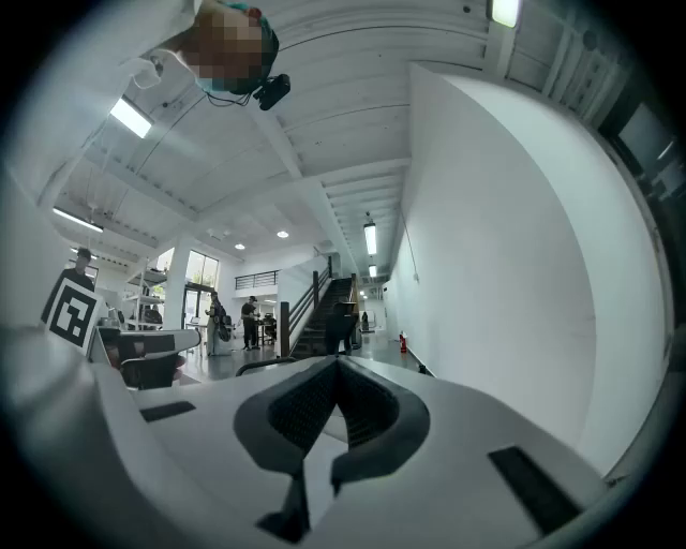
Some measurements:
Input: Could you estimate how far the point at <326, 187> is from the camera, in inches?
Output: I'd estimate 80.8 in.
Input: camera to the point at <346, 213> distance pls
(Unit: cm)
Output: Approximately 263.7 cm.
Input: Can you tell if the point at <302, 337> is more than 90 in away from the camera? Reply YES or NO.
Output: YES
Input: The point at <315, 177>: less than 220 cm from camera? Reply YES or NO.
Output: YES
